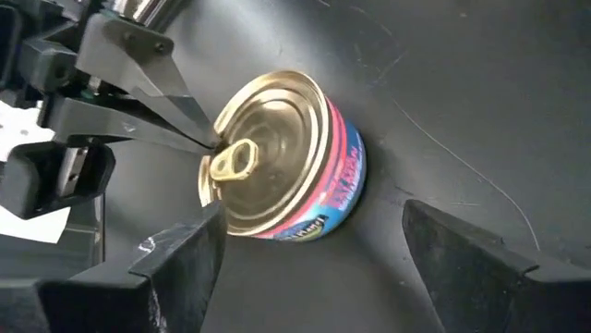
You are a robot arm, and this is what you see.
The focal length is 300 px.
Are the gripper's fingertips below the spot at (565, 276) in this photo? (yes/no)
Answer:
no
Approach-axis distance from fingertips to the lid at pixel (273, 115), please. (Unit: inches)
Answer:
~2.1 inches
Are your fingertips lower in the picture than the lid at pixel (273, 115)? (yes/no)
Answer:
yes
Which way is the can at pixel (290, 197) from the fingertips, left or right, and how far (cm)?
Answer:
1.2 centimeters to the left
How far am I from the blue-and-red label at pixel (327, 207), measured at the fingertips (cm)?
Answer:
~2.7 centimeters
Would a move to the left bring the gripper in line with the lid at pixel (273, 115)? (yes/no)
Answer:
yes
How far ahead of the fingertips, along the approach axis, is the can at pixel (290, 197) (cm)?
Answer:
~2.1 centimeters
